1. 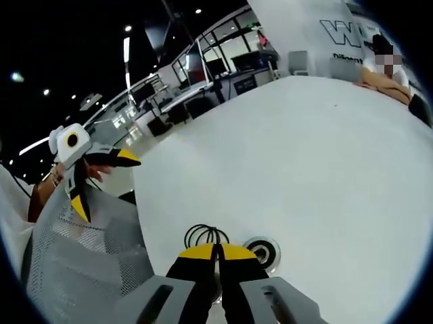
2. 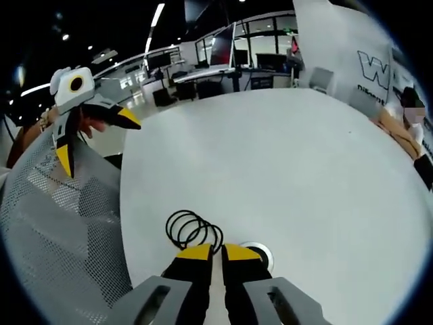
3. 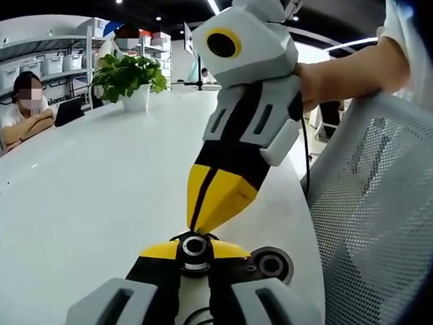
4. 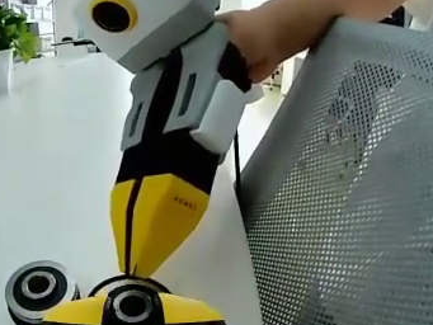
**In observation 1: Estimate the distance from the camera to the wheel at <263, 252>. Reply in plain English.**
Along the camera's viewing axis, the wheel at <263, 252> is 5 inches out.

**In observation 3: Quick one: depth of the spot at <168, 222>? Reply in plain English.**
Relative to the camera, the spot at <168, 222> sits at a depth of 6 inches.

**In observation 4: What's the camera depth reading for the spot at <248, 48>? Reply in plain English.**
The depth of the spot at <248, 48> is 8 inches.

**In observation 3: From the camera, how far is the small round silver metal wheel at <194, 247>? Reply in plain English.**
Looking through the camera, the small round silver metal wheel at <194, 247> is about 5 inches away.

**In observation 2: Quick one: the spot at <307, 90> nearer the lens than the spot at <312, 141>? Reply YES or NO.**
NO

